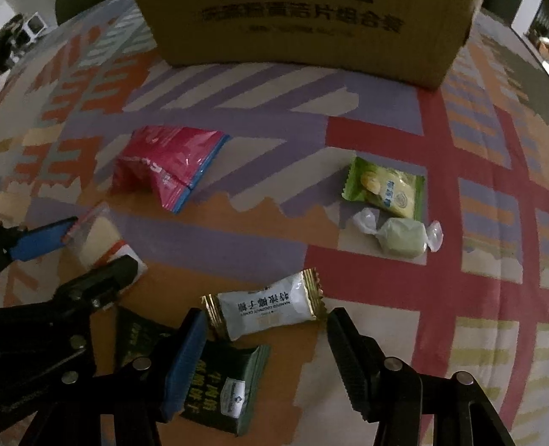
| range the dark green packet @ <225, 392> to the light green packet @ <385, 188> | 131mm. |
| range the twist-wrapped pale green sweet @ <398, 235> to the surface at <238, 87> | 151mm. |
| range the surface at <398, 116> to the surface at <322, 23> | 83mm. |
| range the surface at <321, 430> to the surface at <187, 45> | 278mm. |
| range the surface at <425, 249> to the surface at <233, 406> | 124mm. |
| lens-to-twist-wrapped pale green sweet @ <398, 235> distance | 122mm. |
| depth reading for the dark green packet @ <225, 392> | 103mm. |
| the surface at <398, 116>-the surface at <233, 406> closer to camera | The surface at <233, 406>. |
